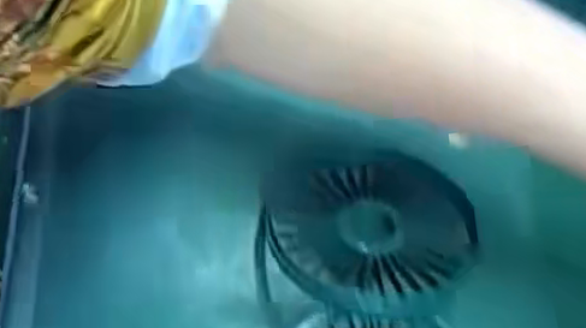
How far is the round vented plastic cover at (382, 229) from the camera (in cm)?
34.5
